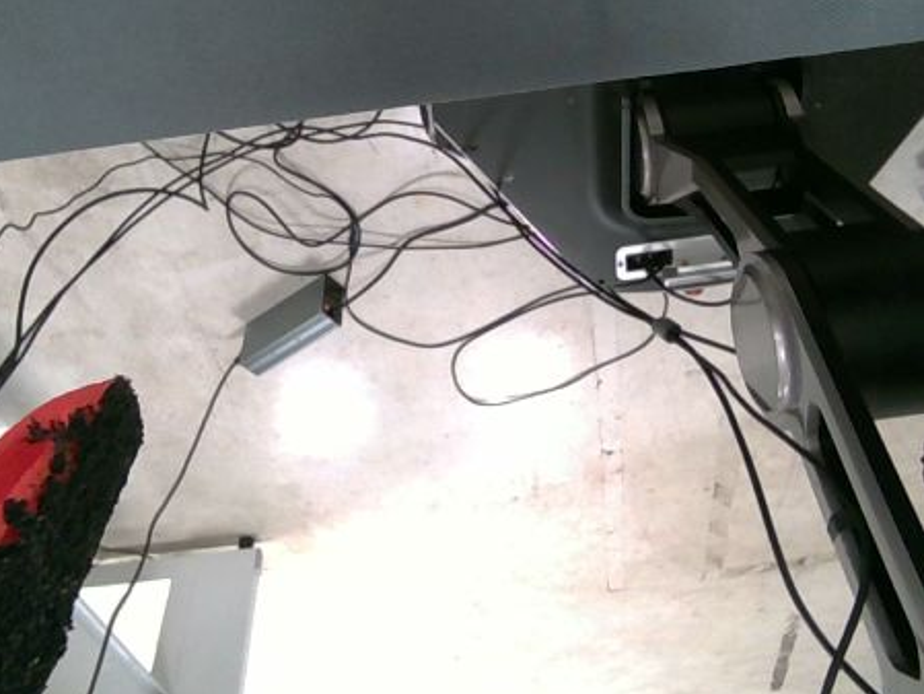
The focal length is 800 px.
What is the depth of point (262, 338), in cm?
143.2
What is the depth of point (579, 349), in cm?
158.8
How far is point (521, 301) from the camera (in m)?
1.500
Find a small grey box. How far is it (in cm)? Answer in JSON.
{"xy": [309, 311], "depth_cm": 139.4}
